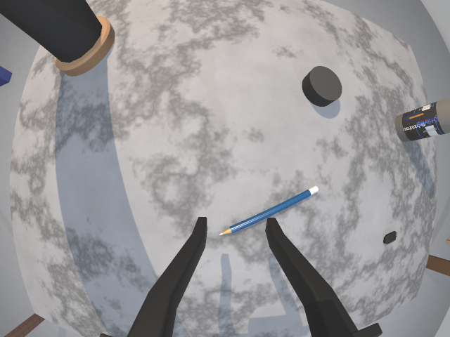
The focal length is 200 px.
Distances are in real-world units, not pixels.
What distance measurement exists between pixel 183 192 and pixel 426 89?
2.745 m

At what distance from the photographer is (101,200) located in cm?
17.4

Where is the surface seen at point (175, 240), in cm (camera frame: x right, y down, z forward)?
(-4.8, 7.0, 17.8)

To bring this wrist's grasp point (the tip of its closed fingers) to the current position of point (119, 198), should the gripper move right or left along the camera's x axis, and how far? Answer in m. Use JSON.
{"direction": "left", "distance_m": 0.113}

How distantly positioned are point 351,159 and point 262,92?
0.425 ft

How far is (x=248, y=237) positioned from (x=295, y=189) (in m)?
0.068

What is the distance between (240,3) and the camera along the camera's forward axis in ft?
0.655

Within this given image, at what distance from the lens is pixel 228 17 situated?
0.196 m

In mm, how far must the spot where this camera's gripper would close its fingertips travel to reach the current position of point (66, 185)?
194

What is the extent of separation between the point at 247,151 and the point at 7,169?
6.393 ft

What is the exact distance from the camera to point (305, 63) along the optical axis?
0.655 feet

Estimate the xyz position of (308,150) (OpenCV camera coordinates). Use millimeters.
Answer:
(88, -19, 193)

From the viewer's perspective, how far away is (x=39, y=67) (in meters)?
0.173

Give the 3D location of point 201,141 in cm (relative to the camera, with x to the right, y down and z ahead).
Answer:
(-2.3, -2.6, 18.5)

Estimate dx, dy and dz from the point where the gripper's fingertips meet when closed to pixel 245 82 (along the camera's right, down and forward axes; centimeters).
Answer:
(1.3, -12.7, 6.9)

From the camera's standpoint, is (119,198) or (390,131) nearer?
(119,198)

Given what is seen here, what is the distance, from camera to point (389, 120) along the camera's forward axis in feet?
0.678

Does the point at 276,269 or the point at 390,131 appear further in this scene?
the point at 390,131

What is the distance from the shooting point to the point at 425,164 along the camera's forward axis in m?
0.211

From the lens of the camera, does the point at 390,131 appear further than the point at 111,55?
Yes

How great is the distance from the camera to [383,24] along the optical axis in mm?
1250

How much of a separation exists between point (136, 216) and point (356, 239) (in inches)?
9.95

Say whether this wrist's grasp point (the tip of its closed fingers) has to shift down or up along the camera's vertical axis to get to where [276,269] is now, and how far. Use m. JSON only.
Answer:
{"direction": "down", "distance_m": 0.070}

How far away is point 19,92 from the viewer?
93.4 centimetres

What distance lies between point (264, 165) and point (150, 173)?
0.363 ft
